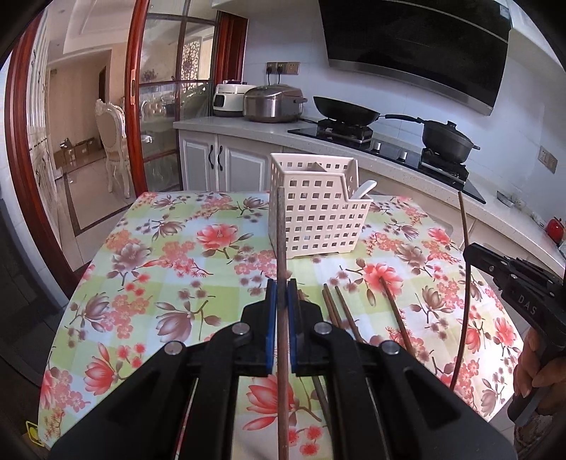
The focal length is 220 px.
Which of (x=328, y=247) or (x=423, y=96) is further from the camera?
(x=423, y=96)

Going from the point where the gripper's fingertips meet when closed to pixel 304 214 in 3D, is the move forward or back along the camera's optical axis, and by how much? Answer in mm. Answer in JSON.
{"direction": "forward", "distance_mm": 174}

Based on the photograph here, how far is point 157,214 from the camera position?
423mm

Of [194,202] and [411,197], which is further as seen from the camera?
[411,197]

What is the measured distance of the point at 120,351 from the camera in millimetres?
180

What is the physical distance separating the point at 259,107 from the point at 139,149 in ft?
2.543

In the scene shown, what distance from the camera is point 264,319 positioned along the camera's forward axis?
3.25 inches

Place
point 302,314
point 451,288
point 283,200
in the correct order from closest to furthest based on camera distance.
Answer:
point 302,314
point 283,200
point 451,288

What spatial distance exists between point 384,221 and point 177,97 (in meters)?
1.468

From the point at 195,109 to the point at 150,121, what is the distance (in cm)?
39.2

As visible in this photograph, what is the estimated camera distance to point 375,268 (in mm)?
350

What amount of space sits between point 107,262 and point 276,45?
1562 mm

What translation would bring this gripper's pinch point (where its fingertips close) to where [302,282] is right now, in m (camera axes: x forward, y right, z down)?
(0.185, 0.031, 0.038)

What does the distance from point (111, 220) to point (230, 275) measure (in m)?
1.962

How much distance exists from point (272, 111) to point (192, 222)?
84.3cm

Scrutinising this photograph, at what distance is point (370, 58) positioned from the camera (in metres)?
0.764

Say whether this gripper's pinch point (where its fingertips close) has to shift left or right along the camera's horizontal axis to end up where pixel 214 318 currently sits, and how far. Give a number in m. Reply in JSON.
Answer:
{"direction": "left", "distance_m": 0.084}

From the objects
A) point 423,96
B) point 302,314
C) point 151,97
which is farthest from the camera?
point 151,97

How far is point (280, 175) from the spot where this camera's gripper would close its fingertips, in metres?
0.183

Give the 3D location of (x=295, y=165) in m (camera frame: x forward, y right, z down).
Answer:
(0.337, 0.021, -0.107)

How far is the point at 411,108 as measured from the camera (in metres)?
0.874

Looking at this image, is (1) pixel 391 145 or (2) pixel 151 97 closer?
(1) pixel 391 145

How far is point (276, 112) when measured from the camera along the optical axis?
1.005 meters

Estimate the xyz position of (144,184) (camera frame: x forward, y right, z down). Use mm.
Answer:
(1199, -903, -317)

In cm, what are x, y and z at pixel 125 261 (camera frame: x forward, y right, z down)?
(30.0, -26.7, 4.9)

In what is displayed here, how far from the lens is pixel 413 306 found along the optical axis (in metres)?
0.284

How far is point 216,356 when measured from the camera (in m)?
0.060
